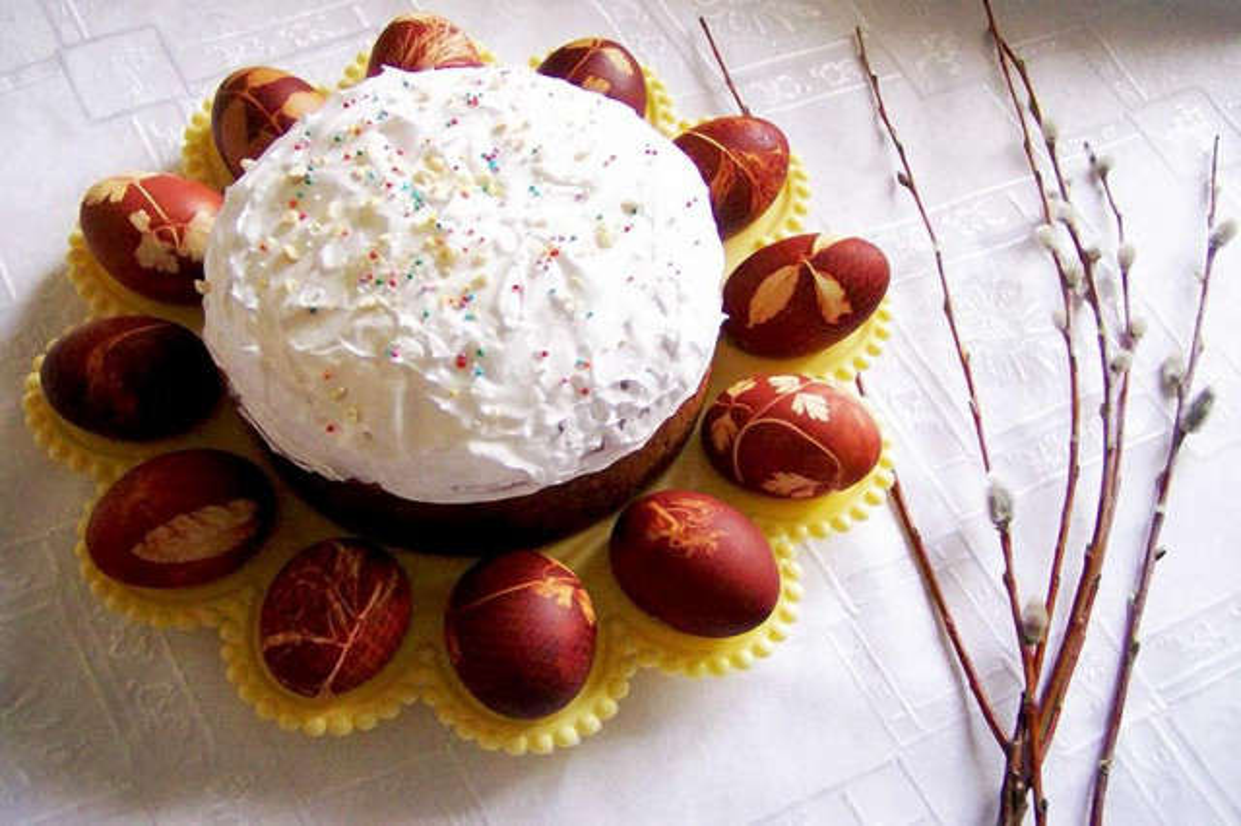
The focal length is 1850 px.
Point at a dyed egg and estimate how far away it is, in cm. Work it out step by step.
Pixel: (181, 520)
Opposite edges: (86, 547), (274, 491)
Span in pixels = √((274 − 86)² + (547 − 491)²) = 196 px
Real span ≈ 5.9 cm
Distance from the camera = focal length × real span / span in pixels = 1850 × 5.9 / 196 = 55.7 cm
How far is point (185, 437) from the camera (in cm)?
58.6
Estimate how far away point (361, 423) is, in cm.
52.7
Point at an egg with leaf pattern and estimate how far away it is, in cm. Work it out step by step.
Pixel: (790, 437)
Opposite edges: (702, 427), (881, 446)
Span in pixels = √((881 − 702)² + (446 − 427)²) = 180 px
Real span ≈ 5.5 cm
Distance from the camera = focal length × real span / span in pixels = 1850 × 5.5 / 180 = 56.5 cm
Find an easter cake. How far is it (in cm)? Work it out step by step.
Pixel: (468, 307)
Opposite edges: (204, 303), (720, 311)
Span in pixels = √((720 − 204)² + (311 − 303)²) = 516 px
Real span ≈ 15.1 cm
Distance from the camera = focal length × real span / span in pixels = 1850 × 15.1 / 516 = 54.1 cm
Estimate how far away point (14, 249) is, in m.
0.669
